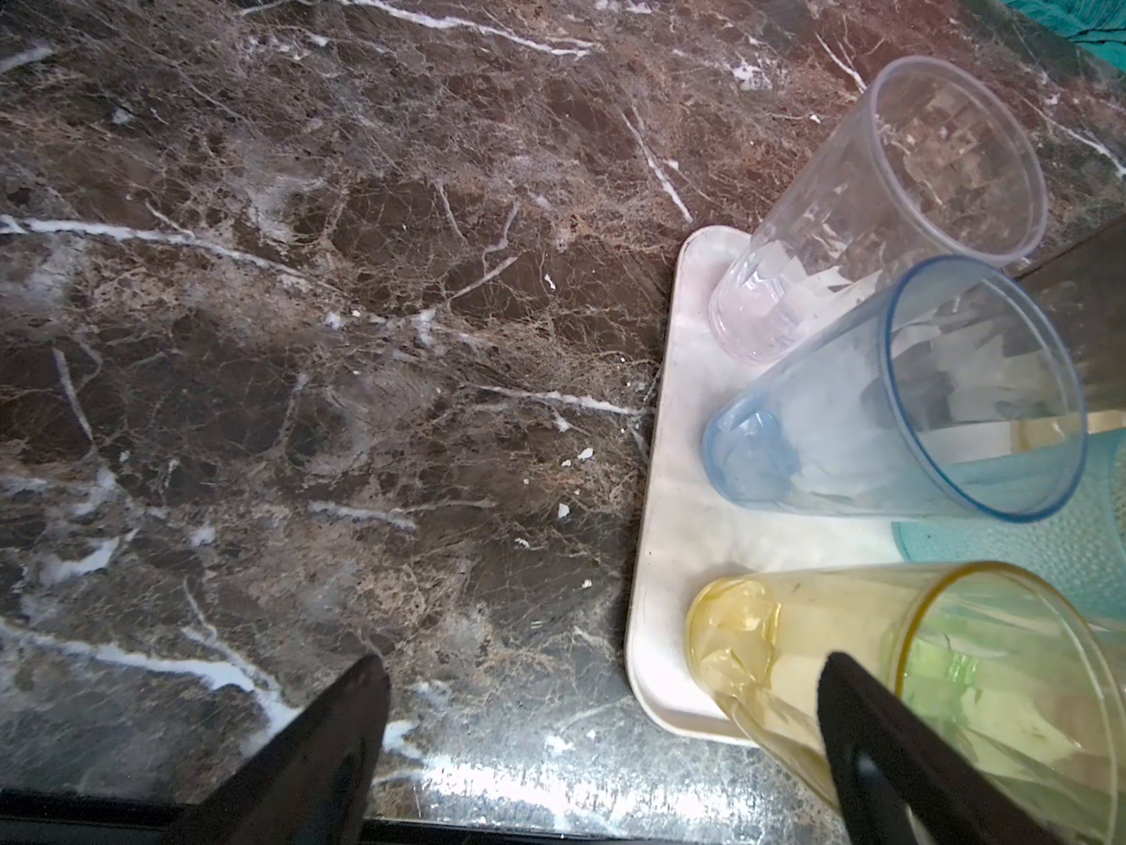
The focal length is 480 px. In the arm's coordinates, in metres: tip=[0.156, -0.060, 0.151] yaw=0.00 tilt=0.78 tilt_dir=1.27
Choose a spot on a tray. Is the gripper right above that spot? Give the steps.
Tray: pixel (704, 541)
Where the gripper would land: (506, 603)
Gap right in the image ≈ 0.106 m
Gap up in the image ≈ 0.027 m
Image right, in the arm's axes = (cos(yaw), sin(yaw)) = (cos(0.00), sin(0.00)) = (1.000, 0.000)
Image up, in the arm's axes = (-sin(yaw), cos(yaw)) = (0.000, 1.000)
Move = gap right × image right + gap up × image up = 0.106 × (1.000, 0.000) + 0.027 × (0.000, 1.000) = (0.106, 0.027) m
Target = tip + move = (0.156, -0.060) + (0.106, 0.027) = (0.262, -0.033) m
Distance to move = √(0.106² + 0.027²) = 0.109 m
Lined up (within 0.02 m)? 0.109 ≥ 0.02, so no
